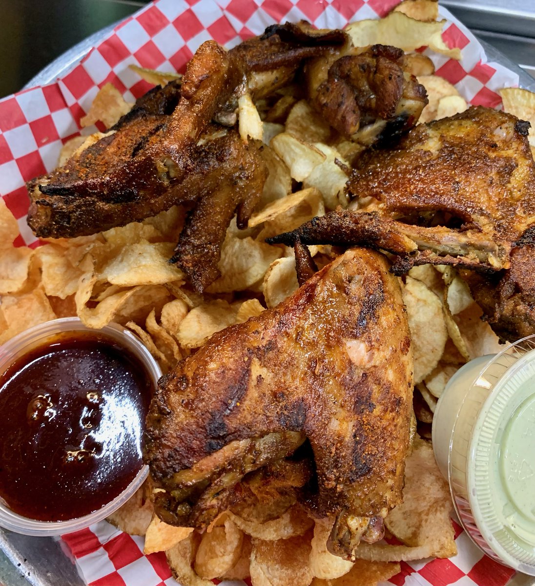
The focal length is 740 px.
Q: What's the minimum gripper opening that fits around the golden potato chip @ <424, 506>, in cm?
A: about 3.9 centimetres
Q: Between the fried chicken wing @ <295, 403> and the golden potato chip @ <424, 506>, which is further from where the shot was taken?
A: the golden potato chip
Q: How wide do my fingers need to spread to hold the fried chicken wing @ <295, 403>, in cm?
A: about 7.7 centimetres
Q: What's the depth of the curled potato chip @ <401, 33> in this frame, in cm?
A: about 29.4 centimetres
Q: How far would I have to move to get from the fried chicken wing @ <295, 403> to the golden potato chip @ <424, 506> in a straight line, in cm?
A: about 8.4 centimetres
